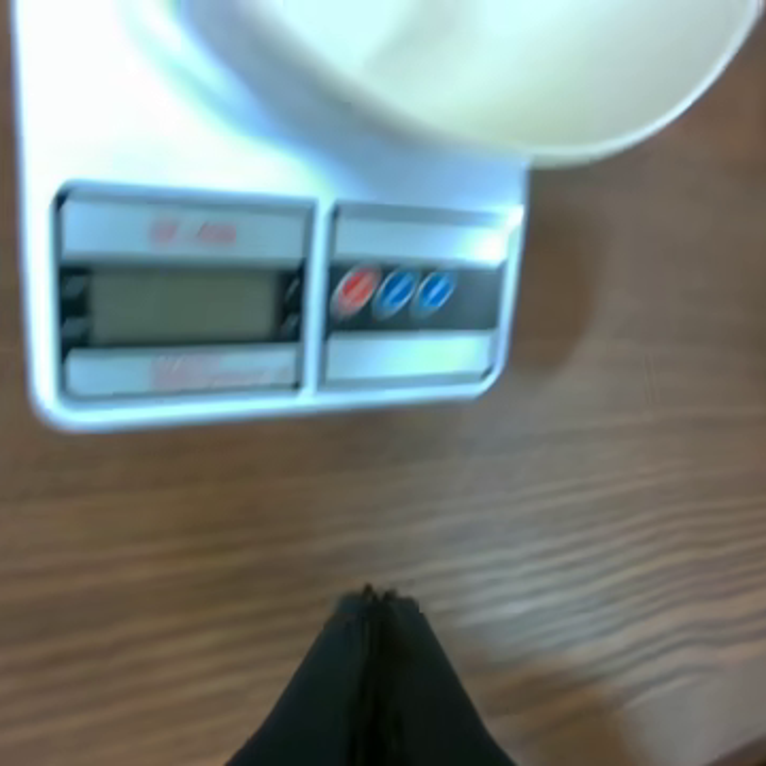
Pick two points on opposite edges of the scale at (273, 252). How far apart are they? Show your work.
Actual size ~ 15.1 cm
Edge pixels: (22, 217), (524, 201)
Apparent size = sqrt((524 - 22)**2 + (217 - 201)**2) = 502 px
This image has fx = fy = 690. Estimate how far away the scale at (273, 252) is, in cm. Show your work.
Distance = focal length * actual size / apparent size = 690 * 15.1 / 502 = 20.8 cm
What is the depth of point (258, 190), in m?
0.186
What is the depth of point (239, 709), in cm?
23.2
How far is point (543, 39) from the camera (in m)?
0.186
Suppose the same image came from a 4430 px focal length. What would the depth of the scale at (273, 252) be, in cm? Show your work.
Distance = focal length * actual size / apparent size = 4430 * 15.1 / 502 = 133.3 cm
